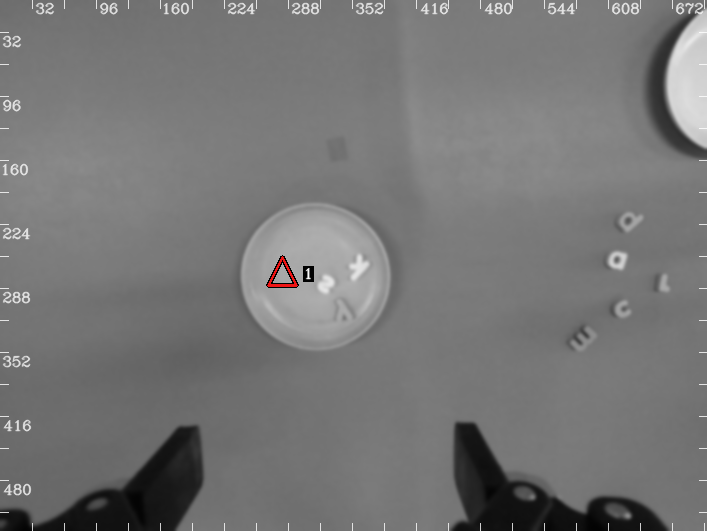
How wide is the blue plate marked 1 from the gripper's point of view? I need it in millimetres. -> 201 mm
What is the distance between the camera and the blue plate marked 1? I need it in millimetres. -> 587 mm
